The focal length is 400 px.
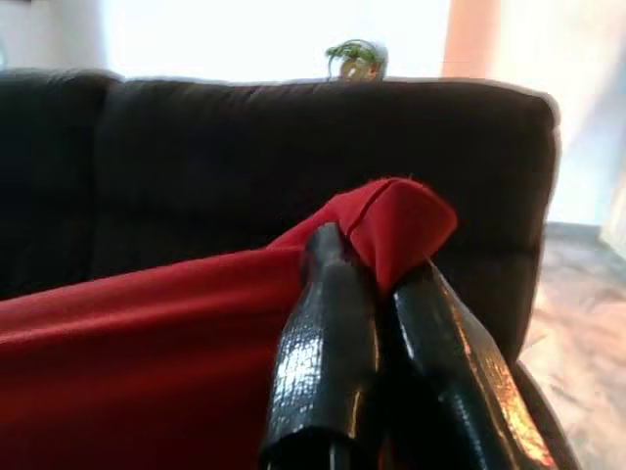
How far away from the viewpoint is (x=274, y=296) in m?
0.094

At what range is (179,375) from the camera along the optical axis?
9.1 centimetres

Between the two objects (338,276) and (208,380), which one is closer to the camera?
(338,276)

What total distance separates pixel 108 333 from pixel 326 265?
0.210ft

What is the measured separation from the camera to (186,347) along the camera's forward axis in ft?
0.307

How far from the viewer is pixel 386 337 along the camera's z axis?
6.2 cm

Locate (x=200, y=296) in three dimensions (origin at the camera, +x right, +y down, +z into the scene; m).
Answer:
(-0.028, 0.016, 0.100)

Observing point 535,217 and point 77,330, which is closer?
point 77,330

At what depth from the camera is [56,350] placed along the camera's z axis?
98mm

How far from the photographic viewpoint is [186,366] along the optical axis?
0.300 ft

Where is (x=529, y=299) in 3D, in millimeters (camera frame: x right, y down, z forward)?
(317, 100, 576)

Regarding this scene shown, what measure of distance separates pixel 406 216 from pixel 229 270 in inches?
1.98

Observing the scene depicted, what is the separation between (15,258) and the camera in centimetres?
74.6

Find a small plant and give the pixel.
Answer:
(354, 59)

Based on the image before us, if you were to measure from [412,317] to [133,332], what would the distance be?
0.071 meters

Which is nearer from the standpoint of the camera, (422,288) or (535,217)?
(422,288)

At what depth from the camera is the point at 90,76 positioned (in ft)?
2.493

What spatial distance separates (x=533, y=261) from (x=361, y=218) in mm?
585
